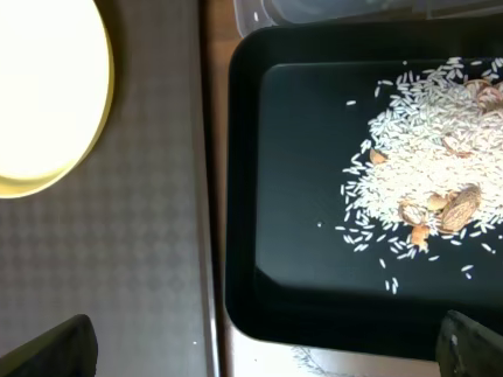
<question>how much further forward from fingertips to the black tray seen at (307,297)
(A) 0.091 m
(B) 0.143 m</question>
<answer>B</answer>
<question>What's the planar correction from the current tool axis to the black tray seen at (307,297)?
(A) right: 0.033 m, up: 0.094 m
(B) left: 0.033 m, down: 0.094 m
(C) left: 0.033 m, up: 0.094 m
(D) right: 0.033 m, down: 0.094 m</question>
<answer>D</answer>
